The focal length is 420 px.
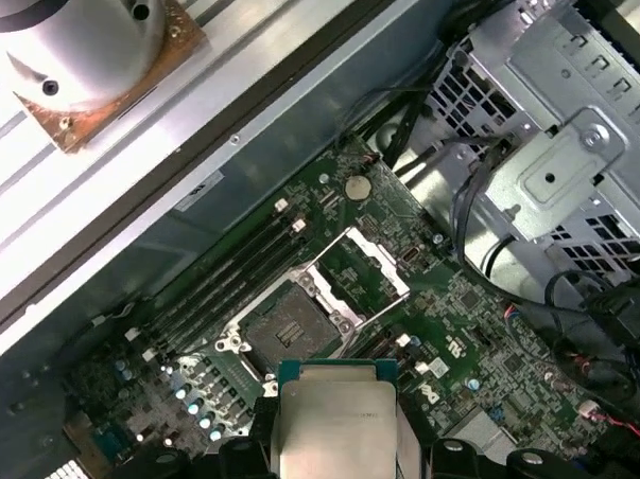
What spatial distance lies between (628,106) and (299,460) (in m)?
0.273

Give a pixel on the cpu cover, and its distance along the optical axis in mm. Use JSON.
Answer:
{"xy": [361, 273], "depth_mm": 328}

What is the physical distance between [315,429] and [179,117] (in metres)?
0.297

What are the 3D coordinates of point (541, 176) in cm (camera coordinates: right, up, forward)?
(13.2, 3.8, 25.2)

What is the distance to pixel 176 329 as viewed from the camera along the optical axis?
0.321 m

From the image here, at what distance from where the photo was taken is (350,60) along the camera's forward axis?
19.3cm

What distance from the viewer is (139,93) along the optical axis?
0.355 meters

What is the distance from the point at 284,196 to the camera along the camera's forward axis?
333 mm

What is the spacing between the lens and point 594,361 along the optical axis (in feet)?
1.014

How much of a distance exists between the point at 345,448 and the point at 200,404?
0.654 ft

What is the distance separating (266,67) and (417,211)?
178 millimetres

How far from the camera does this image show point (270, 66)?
0.362 meters

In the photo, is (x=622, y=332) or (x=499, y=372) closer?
(x=622, y=332)

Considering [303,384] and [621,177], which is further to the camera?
[621,177]

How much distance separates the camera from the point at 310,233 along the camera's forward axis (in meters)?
0.312

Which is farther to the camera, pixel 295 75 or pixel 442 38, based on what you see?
pixel 442 38

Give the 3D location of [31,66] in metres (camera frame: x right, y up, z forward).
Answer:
(-0.212, 0.128, 0.306)

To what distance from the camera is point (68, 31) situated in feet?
0.925
